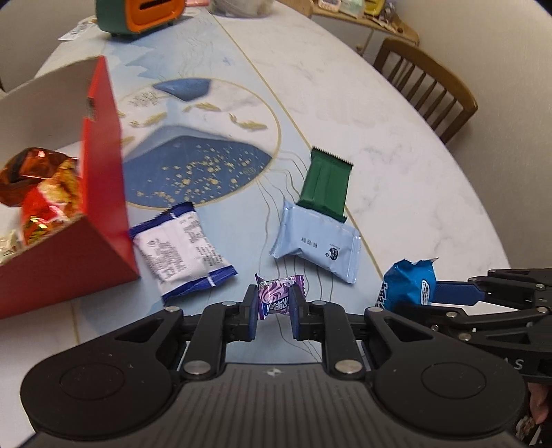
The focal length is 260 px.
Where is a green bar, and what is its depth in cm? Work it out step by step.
Location: (326, 184)
Opposite edges: (305, 178), (347, 190)
Apparent span = sqrt((347 - 305)^2 + (190 - 178)^2) = 44 px
True span: about 4.7 cm
Depth = focal length * true span / apparent span = 260 * 4.7 / 44 = 27.8 cm
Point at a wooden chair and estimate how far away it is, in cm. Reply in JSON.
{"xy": [428, 86], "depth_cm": 76.7}
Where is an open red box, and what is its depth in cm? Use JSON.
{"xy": [100, 192], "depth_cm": 13.6}
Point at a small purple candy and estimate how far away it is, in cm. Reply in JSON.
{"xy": [277, 293], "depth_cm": 14.2}
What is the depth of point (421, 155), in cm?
35.3
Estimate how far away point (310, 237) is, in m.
0.220
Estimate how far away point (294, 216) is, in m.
0.225
